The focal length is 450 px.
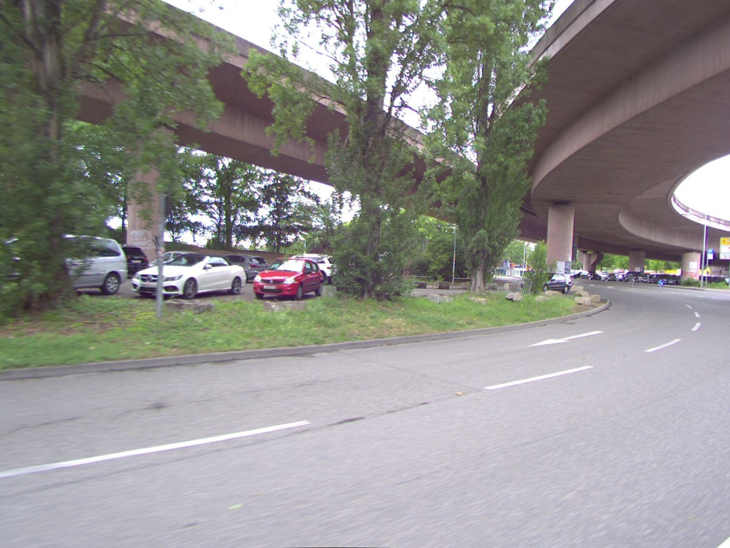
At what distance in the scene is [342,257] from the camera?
13.8 meters

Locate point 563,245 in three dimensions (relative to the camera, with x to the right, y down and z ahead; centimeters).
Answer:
(1692, -232, 3945)

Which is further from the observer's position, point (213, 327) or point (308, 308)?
point (308, 308)

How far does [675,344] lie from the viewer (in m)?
10.5

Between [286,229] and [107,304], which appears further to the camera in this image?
[286,229]

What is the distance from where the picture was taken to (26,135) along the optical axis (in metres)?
7.45

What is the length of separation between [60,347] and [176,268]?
21.3 ft

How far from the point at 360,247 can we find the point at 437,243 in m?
24.3

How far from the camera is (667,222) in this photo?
5840 cm

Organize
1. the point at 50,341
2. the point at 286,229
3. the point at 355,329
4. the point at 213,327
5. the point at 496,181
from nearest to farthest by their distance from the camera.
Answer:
the point at 50,341 → the point at 213,327 → the point at 355,329 → the point at 496,181 → the point at 286,229

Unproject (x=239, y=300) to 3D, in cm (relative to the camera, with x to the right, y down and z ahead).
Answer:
(-344, 71, 1210)

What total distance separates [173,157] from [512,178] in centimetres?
1625

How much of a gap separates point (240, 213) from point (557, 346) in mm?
30411

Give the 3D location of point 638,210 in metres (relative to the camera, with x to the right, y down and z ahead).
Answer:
(30.73, -6.83, 52.56)

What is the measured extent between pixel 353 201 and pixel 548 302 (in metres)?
11.1

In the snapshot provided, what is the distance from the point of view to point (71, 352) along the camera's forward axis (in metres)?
6.67

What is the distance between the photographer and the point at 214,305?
1117 cm

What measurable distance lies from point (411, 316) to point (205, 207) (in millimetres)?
29022

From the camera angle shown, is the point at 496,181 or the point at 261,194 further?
the point at 261,194

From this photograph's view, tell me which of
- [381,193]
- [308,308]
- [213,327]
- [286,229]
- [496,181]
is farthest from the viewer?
[286,229]

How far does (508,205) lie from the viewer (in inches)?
789

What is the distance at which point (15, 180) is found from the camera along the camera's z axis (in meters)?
8.08

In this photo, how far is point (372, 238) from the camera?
574 inches
